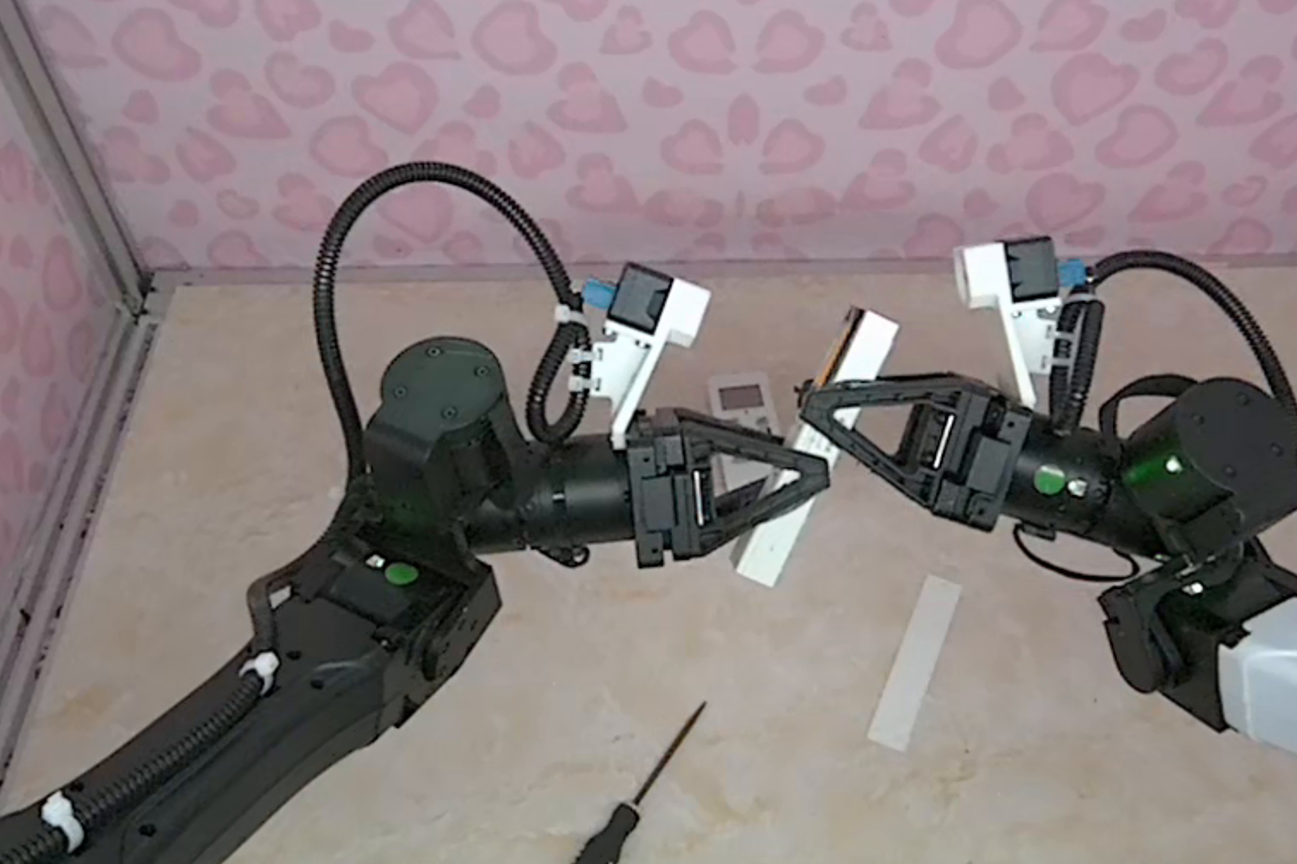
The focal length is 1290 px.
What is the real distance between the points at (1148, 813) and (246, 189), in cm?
91.4
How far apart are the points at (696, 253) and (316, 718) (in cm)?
78.2
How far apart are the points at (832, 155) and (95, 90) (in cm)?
64.2
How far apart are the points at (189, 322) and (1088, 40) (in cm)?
84.5
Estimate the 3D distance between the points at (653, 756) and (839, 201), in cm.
55.3
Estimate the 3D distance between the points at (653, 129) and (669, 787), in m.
0.56
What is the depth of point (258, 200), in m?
1.19
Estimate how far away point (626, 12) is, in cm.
105.8
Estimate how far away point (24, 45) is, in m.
1.03
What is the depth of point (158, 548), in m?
1.04
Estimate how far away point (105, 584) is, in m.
1.02
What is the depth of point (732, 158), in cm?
116.6
